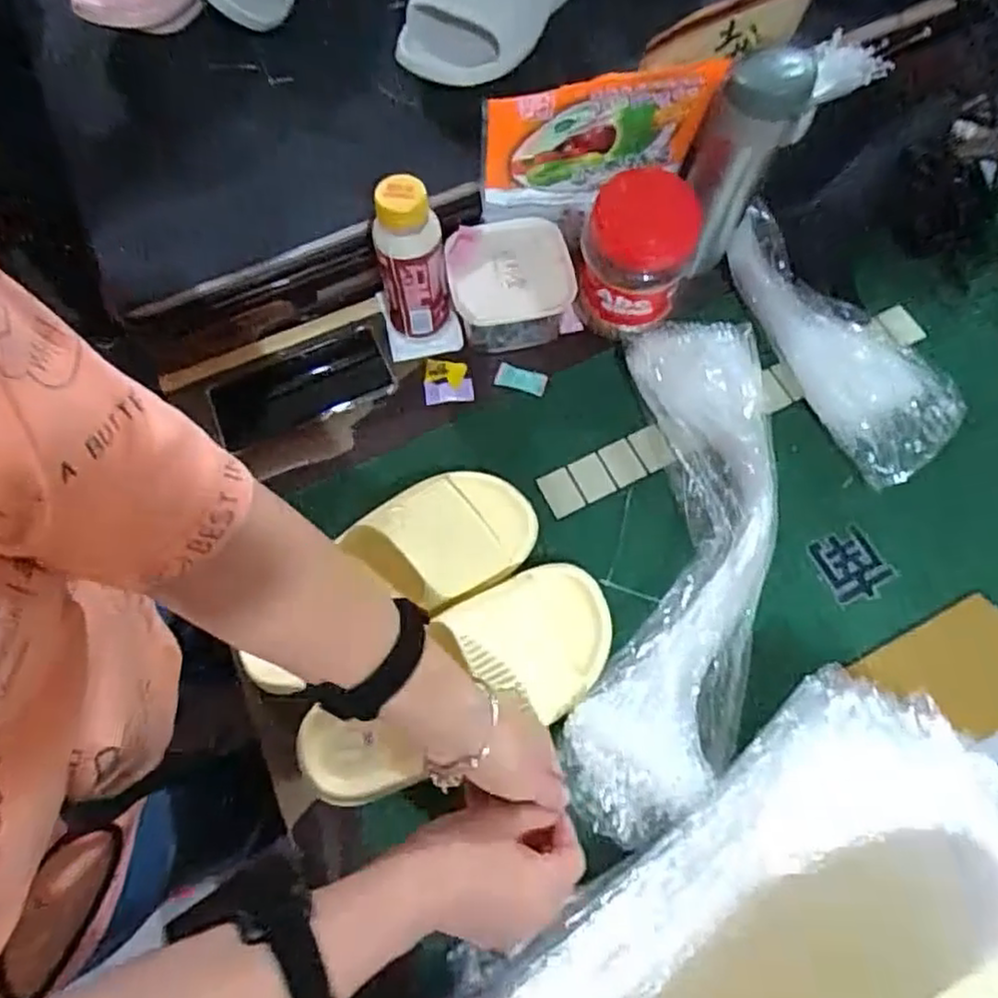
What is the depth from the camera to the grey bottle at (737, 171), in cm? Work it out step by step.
Edge pixels: (816, 58), (686, 273)
Physical span across the line of sight ~ 22.2 cm
Apparent span = sqrt((816 - 686)**2 + (273 - 58)**2) = 251 px
Focal length ~ 700 px
Distance from the camera = focal length * physical span / apparent span = 700 * 22.2 / 251 = 61.9 cm
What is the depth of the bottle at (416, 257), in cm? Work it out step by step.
Edge pixels: (397, 174), (424, 338)
Physical span across the line of sight ~ 14.4 cm
Apparent span = sqrt((424 - 397)**2 + (338 - 174)**2) = 166 px
Distance from the camera = focal length * physical span / apparent span = 700 * 14.4 / 166 = 60.7 cm
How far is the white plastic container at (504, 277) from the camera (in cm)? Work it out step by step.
Edge pixels: (504, 220), (526, 349)
Physical span across the line of sight ~ 12.2 cm
Apparent span = sqrt((526 - 504)**2 + (349 - 220)**2) = 131 px
Distance from the camera = focal length * physical span / apparent span = 700 * 12.2 / 131 = 65.2 cm
